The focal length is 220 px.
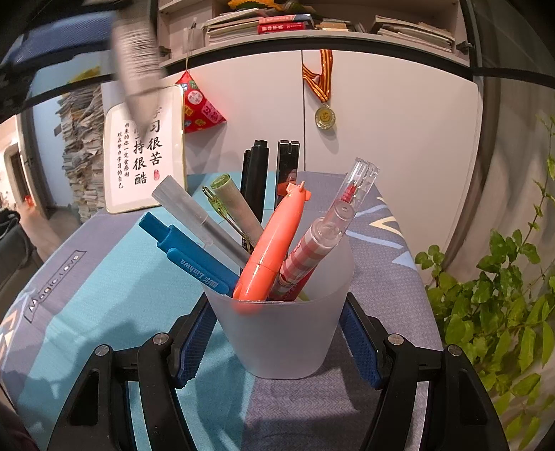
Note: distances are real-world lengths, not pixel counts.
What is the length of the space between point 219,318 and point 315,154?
0.569m

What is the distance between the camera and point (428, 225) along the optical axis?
0.596 metres

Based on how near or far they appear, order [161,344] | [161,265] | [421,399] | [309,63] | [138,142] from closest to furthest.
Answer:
[161,344] < [421,399] < [161,265] < [138,142] < [309,63]

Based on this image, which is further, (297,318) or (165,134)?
(165,134)

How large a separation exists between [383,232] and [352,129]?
0.381 m

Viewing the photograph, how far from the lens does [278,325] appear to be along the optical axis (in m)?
0.085

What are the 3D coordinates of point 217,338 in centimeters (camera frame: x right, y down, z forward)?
(-4.8, 8.9, 15.5)

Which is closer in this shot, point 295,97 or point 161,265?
point 161,265

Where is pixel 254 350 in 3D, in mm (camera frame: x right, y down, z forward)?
(-12, 64, 100)

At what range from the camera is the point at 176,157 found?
1.170ft

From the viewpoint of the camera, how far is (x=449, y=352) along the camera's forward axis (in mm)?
58

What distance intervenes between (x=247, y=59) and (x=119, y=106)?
359 mm

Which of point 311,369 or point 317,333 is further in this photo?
point 311,369

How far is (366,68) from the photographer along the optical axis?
426mm

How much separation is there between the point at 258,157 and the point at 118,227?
1.099 ft

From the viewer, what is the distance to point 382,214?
0.298 meters

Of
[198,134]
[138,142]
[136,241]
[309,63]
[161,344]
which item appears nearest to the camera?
[161,344]

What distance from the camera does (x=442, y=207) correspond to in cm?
55.1

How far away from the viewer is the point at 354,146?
551 mm

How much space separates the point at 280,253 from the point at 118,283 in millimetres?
228

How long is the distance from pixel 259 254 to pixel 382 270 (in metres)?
0.169

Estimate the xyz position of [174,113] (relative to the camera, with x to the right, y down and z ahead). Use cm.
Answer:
(-19.4, -21.5, 34.5)

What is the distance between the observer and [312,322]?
0.288 feet
